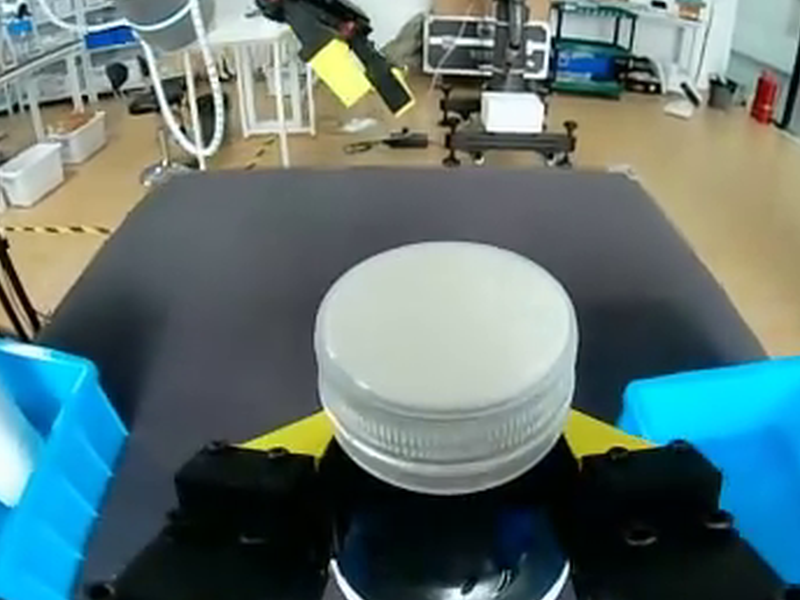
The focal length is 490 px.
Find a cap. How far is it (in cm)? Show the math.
Position in the image: (447, 354)
Edges: (319, 368), (575, 368)
Apparent size = 575 - 319 = 256 px
Real size ≈ 4.1 cm
Depth = focal length × real size / apparent size = 490 × 4.1 / 256 = 7.8 cm
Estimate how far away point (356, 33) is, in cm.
38.7
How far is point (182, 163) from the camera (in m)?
2.321
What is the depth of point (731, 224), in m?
2.178
